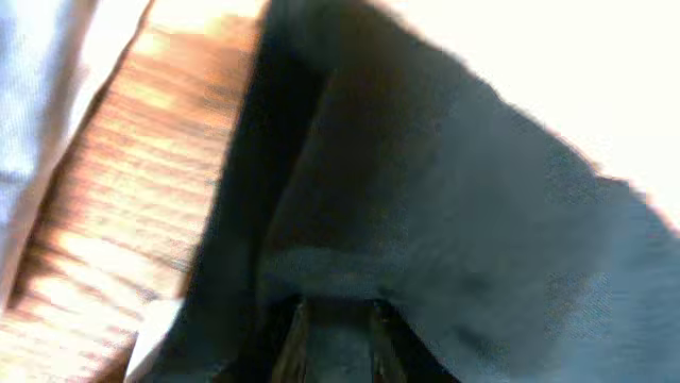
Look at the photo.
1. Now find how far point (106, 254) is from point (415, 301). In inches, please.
3.5 inches or so.
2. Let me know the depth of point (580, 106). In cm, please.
9.9 centimeters, roughly.
